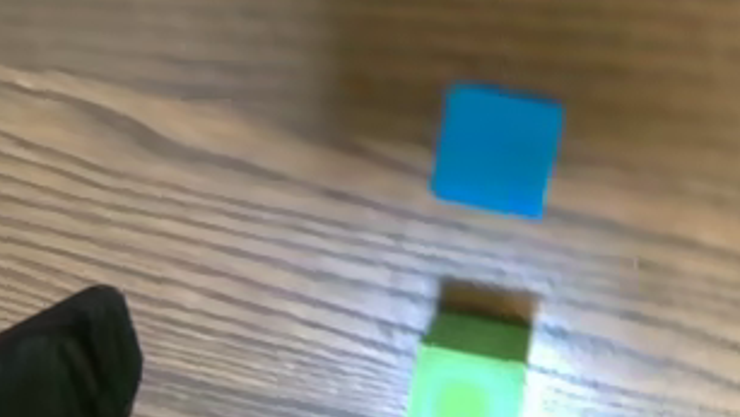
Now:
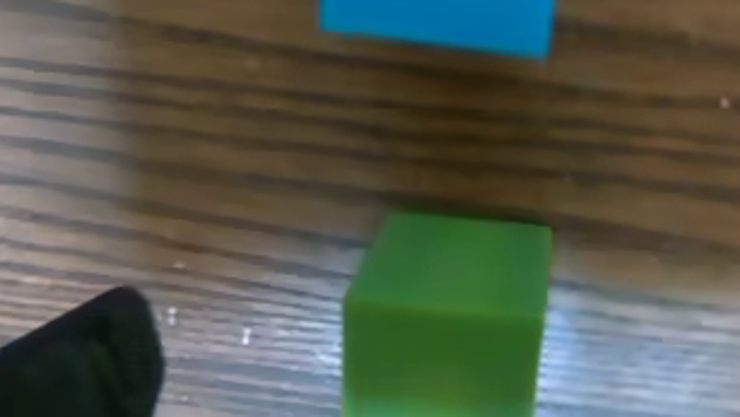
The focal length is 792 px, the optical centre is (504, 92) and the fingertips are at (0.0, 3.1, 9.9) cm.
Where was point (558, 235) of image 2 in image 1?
[536, 334]
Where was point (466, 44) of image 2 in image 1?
[499, 212]
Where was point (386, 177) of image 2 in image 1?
[439, 289]
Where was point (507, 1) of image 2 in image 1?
[523, 190]
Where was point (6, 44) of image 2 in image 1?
[228, 190]
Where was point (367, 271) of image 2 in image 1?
[425, 346]
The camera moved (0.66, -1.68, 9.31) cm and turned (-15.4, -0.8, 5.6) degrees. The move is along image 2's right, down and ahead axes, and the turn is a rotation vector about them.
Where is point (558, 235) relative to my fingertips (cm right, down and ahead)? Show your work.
In image 1: (536, 334)
Lens distortion: small
Without the rotation = (536, 334) rotated by (15.4, 0.8, -5.6) degrees = (558, 110)
Disparity in y = 110 - 235 = -125 px
Pixels from centre = 110 - 92 = 18 px
Depth = (focal length * move down - pixels from centre * move ahead) / disparity = (792 * (-1.68) - 18 * 9.31) / (-125) = (-1330.56 - 167.58) / (-125) = -1498.14 / (-125) = 12.0 cm
Right of the camera = (x - centre x) * depth / focal length = (558 - 504) * 12.0 / 792 = 0.8 cm
Down from the camera = (y - centre y) * depth / focal length = (235 - 92) * 12.0 / 792 = 2.2 cm
Offset = (right, down, depth) - fingertips = (0.8, 2.2, 12.0) - (0.0, 3.1, 9.9) = (0.8, -0.9, 2.1) cm
Would closing now pinch that exact spot? no
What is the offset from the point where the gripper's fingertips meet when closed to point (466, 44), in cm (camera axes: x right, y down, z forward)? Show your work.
In image 1: (499, 212)
Lens distortion: small
Without the rotation = (499, 212) rotated by (15.4, 0.8, -5.6) degrees = (511, -3)
Disparity in y = -3 - 44 = -47 px
Pixels from centre = -3 - 92 = -95 px
Depth = (focal length * move down - pixels from centre * move ahead) / disparity = (792 * (-1.68) - (-95) * 9.31) / (-47) = (-1330.56 - (-884.45)) / (-47) = -446.11 / (-47) = 9.5 cm
Right of the camera = (x - centre x) * depth / focal length = (466 - 504) * 9.5 / 792 = -0.5 cm
Down from the camera = (y - centre y) * depth / focal length = (44 - 92) * 9.5 / 792 = -0.6 cm
Offset = (right, down, depth) - fingertips = (-0.5, -0.6, 9.5) - (0.0, 3.1, 9.9) = (-0.5, -3.7, -0.4) cm
Would closing now pinch that exact spot? no
